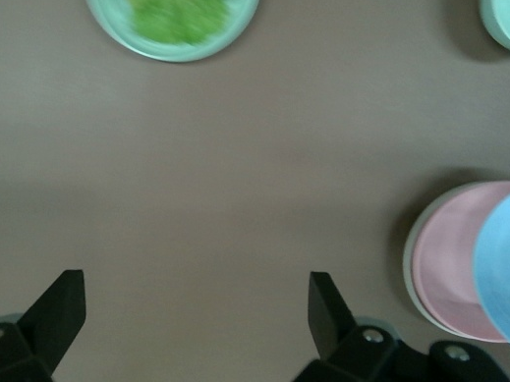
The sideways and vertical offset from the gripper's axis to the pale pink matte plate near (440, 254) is 11.0 in right and 3.6 in down.
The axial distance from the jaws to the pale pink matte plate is 11.5 in.
